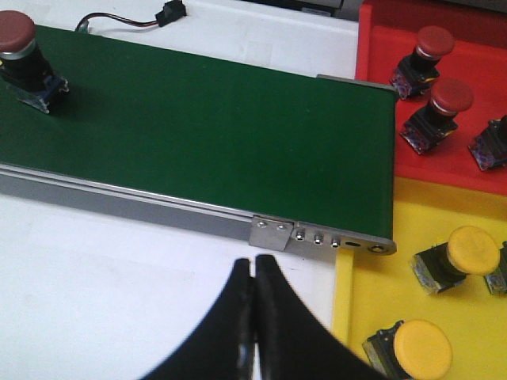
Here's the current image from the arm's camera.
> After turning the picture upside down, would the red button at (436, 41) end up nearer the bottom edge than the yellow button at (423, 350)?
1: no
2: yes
2
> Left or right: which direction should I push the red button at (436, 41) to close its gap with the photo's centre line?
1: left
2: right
1
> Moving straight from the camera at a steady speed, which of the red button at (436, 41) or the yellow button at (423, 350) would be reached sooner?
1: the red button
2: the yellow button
2
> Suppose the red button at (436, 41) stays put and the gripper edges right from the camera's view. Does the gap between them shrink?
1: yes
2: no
1
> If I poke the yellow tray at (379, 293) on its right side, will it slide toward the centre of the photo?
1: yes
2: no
1
